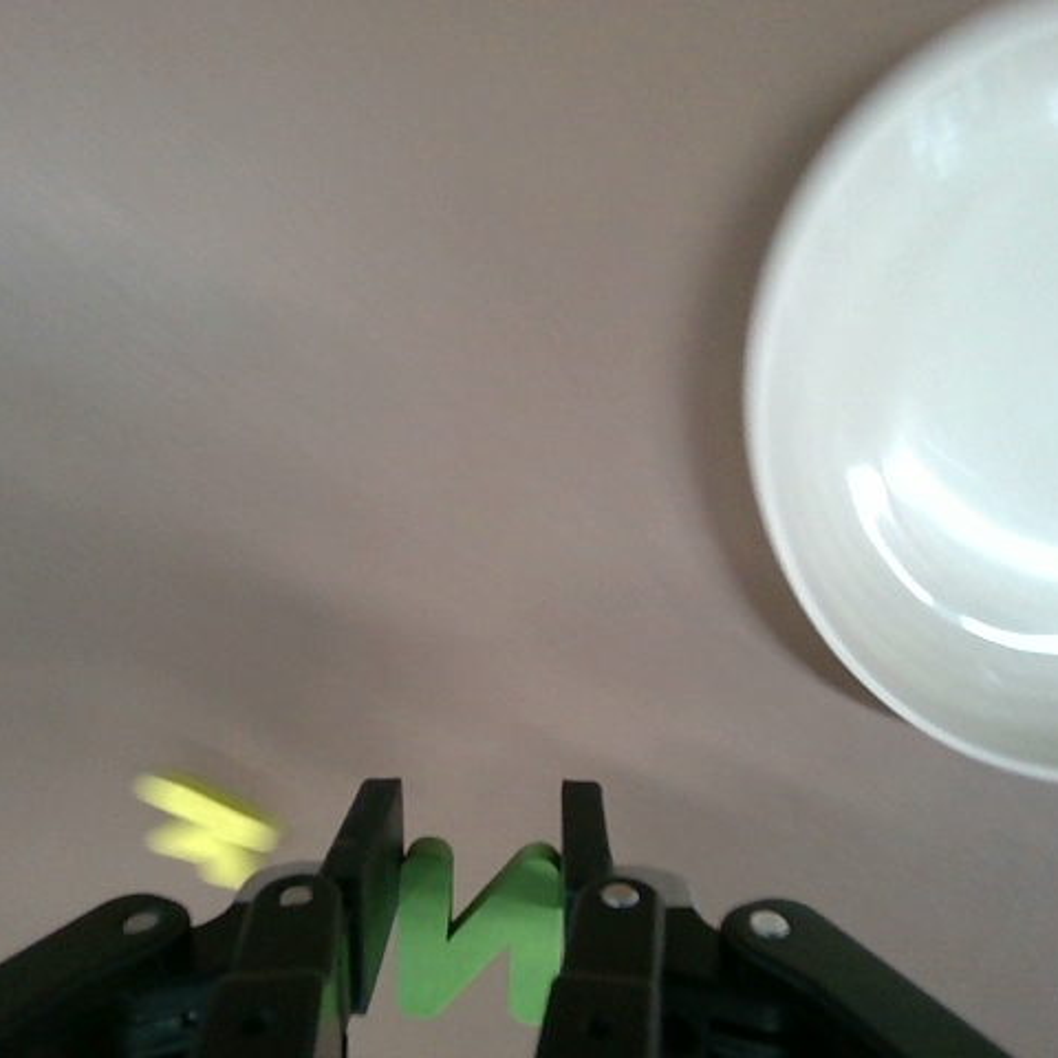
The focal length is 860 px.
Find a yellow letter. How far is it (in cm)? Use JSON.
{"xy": [203, 818], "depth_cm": 24.1}
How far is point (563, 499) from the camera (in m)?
0.240
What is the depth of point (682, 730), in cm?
24.7
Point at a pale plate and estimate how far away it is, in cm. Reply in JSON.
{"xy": [1019, 400], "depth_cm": 23.0}
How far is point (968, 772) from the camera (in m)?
0.248
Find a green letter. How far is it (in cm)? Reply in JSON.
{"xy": [468, 937], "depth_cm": 14.8}
